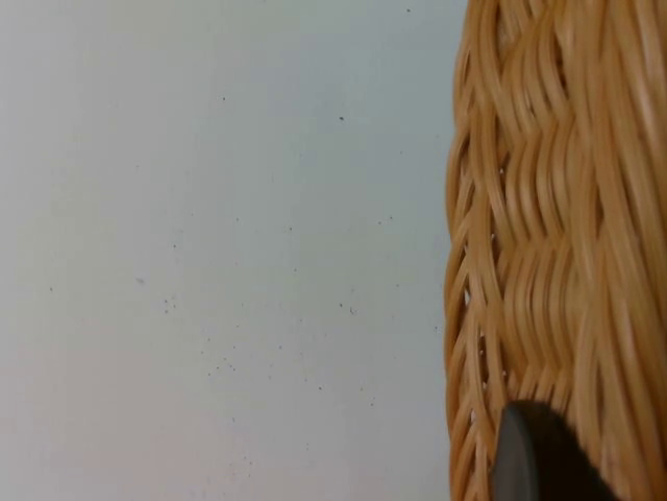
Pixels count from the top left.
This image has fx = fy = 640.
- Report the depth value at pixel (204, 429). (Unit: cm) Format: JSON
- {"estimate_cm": 25.1}
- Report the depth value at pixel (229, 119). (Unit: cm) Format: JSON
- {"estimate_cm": 25.1}
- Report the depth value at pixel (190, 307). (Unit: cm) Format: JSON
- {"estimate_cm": 25.1}
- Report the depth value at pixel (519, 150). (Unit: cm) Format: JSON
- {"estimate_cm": 12.2}
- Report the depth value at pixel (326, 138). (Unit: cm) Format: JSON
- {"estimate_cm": 24.9}
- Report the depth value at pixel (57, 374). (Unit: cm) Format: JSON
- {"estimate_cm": 23.2}
